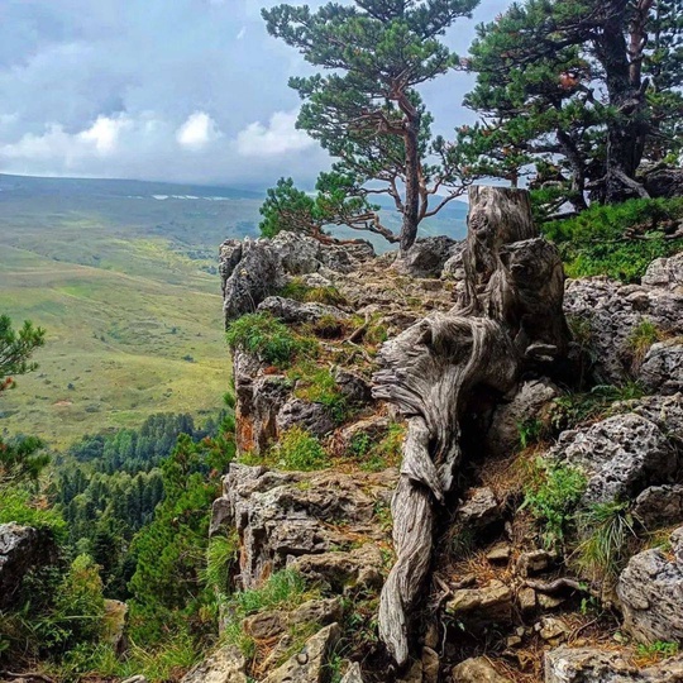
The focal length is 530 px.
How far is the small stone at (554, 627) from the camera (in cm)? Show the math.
Edge pixels: (534, 628), (569, 628)
Physical size: about 28.8 cm
Apparent size = 569 - 534 = 35 px
Depth = focal length * physical size / apparent size = 530 * 28.8 / 35 = 436.1 cm
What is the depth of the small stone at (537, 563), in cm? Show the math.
Edge pixels: (515, 565), (555, 558)
Physical size: about 37.3 cm
Apparent size = sqrt((555 - 515)^2 + (565 - 558)^2) = 41 px
Depth = focal length * physical size / apparent size = 530 * 37.3 / 41 = 482.2 cm
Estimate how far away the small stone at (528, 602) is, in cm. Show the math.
Edge pixels: (527, 586), (527, 614)
Physical size: about 24.7 cm
Apparent size = 614 - 586 = 28 px
Depth = focal length * physical size / apparent size = 530 * 24.7 / 28 = 467.5 cm
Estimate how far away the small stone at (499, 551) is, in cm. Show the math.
Edge pixels: (486, 553), (511, 553)
Physical size: about 24.3 cm
Apparent size = 511 - 486 = 25 px
Depth = focal length * physical size / apparent size = 530 * 24.3 / 25 = 515.2 cm
